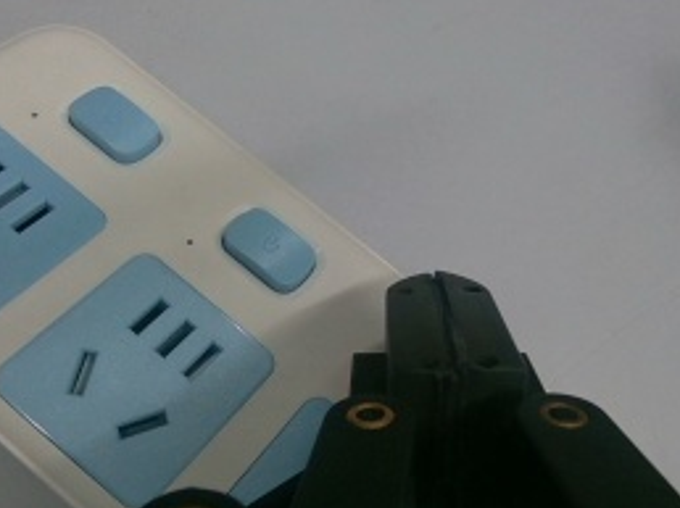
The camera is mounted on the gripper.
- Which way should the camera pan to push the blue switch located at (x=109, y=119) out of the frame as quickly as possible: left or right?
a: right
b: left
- a
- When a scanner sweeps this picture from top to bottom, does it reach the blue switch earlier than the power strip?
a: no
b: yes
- b
